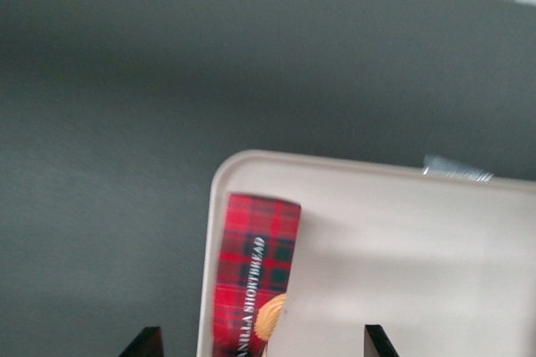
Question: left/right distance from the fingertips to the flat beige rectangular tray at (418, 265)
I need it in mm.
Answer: Right: 125 mm.

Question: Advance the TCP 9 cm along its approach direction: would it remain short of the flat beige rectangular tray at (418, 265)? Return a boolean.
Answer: True

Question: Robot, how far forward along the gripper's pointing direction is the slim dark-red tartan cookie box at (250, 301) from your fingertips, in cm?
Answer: 1.7 cm.

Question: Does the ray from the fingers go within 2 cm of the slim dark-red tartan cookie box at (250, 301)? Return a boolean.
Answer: True

